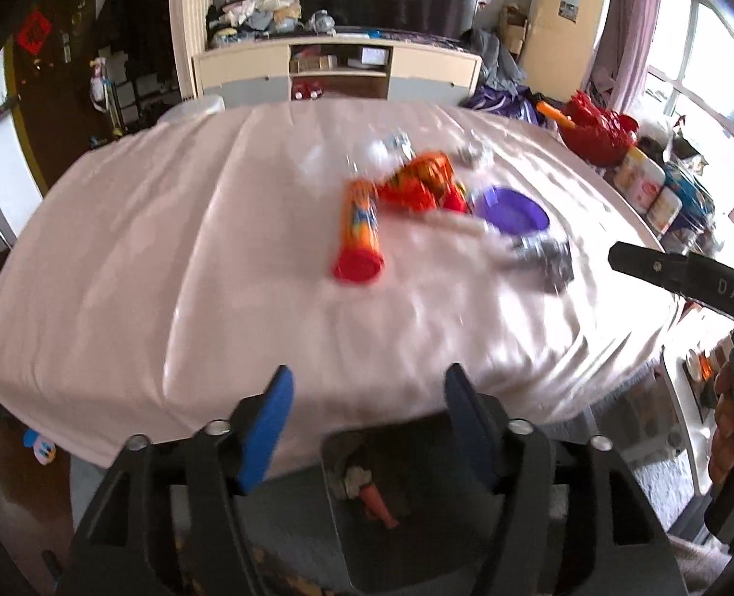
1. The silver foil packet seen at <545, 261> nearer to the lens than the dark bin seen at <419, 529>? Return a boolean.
true
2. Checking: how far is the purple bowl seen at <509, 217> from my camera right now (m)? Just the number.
0.27
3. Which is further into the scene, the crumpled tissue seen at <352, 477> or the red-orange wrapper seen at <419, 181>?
crumpled tissue
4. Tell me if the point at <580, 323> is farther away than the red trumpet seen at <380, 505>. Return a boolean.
false
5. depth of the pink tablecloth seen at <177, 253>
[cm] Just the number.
21
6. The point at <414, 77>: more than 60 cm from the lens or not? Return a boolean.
true
